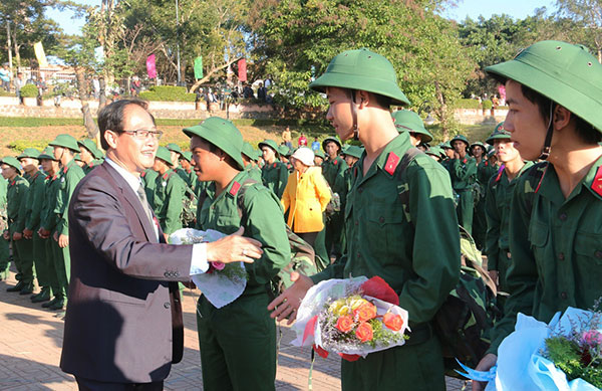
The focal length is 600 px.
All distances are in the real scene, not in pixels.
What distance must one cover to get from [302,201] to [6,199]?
6.50m

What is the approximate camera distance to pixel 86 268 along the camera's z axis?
3.02m

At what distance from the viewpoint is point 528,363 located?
1.72 m

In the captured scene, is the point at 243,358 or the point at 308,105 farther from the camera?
the point at 308,105

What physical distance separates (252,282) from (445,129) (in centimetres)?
3429

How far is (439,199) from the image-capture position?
2.55m

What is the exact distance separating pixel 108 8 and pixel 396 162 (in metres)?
38.9

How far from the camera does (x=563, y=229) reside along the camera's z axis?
2141mm

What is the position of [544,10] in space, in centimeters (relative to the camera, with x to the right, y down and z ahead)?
(2591, -1966, 6412)

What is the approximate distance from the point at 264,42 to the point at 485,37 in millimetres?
31958

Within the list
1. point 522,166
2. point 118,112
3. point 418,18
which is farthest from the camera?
point 418,18

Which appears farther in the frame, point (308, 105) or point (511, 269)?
point (308, 105)

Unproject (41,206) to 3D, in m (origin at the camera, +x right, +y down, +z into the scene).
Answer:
(-4.29, 0.18, 9.97)

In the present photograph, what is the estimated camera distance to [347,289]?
245 centimetres

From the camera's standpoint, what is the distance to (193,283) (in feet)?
12.9

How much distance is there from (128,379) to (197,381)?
9.58 ft

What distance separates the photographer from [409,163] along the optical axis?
268 cm

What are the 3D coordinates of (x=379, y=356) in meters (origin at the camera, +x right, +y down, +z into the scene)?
(0.36, 0.73, 2.75)

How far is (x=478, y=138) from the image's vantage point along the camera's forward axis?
121 ft

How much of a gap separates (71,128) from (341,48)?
1554 centimetres

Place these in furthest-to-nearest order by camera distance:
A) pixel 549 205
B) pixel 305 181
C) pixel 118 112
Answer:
pixel 305 181 → pixel 118 112 → pixel 549 205

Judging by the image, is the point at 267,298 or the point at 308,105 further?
the point at 308,105

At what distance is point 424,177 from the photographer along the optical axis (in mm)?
2559
